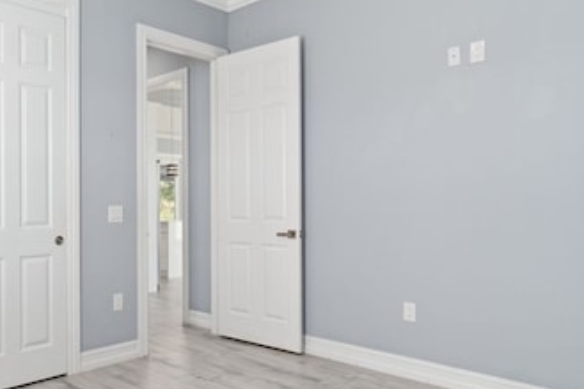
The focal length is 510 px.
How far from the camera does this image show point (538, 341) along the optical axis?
3171 mm

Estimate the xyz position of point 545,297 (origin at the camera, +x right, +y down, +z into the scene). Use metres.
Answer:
(1.34, 0.56, 3.15)

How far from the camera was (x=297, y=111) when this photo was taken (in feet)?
13.1

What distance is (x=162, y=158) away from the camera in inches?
325

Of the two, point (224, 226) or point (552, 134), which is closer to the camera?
point (552, 134)

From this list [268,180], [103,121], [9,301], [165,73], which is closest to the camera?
[9,301]

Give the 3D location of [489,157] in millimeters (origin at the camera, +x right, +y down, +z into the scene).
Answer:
(1112, -220, 3325)

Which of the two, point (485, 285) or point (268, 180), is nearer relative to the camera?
point (485, 285)

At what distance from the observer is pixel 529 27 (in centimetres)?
320

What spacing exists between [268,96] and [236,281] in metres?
1.54

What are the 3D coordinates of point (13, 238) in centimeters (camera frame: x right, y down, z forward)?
(-173, 28, 293)

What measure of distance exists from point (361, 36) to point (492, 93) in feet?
3.28

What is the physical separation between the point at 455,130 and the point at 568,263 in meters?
0.96

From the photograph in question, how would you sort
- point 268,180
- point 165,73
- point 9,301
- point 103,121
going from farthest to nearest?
point 165,73, point 268,180, point 103,121, point 9,301

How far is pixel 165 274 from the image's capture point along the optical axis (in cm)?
802

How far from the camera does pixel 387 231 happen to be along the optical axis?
3.71 meters

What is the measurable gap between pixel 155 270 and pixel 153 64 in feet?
9.84

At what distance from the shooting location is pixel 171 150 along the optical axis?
8.42 metres

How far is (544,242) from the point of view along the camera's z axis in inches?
124

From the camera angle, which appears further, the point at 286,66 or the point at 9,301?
the point at 286,66

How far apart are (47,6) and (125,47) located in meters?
0.64

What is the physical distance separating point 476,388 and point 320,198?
5.16 feet

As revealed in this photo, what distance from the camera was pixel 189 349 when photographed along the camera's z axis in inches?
157
